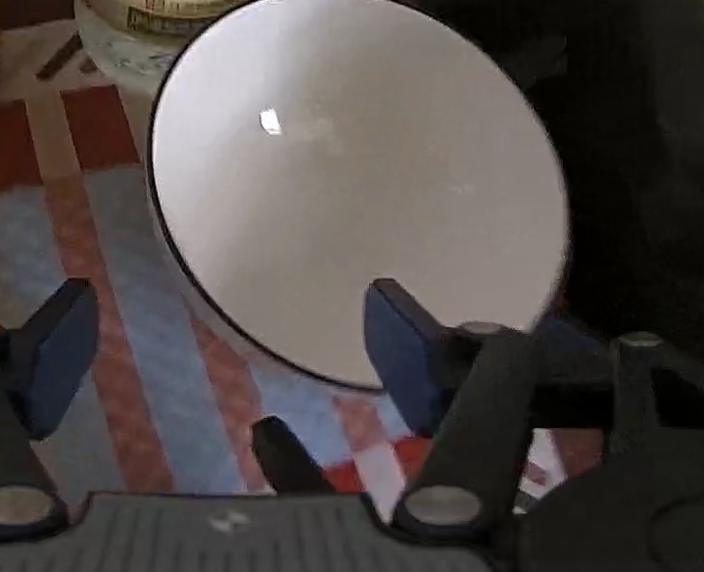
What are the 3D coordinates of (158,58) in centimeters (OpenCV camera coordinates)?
(-6.0, -7.1, 21.4)

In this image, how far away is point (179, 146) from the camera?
0.557ft

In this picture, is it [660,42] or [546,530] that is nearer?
[546,530]

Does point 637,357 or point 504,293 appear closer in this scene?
point 637,357

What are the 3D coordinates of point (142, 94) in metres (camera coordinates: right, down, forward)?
(-0.071, -0.064, 0.235)

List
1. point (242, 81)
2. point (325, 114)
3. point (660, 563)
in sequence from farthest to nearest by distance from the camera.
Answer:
point (325, 114)
point (242, 81)
point (660, 563)

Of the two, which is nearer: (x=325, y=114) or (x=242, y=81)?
(x=242, y=81)

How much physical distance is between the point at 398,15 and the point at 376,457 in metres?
0.134

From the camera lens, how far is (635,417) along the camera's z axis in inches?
3.24

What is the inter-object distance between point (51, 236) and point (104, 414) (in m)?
0.058

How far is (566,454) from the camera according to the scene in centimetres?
24.2

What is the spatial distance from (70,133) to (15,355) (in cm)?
14.8

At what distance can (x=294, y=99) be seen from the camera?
0.201m

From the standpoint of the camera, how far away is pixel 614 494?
68mm

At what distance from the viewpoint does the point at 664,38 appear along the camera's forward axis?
210mm

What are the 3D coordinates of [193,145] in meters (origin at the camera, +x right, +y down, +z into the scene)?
(-0.038, -0.034, 0.172)

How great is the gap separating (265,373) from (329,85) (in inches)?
3.47

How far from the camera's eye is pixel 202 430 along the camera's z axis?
0.208 meters

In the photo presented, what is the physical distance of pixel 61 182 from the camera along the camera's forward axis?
0.216 meters

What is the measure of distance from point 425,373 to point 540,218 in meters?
0.113

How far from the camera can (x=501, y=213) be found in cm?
21.1

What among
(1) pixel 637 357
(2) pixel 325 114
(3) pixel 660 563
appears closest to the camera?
(3) pixel 660 563

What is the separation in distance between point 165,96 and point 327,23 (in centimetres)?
5.7
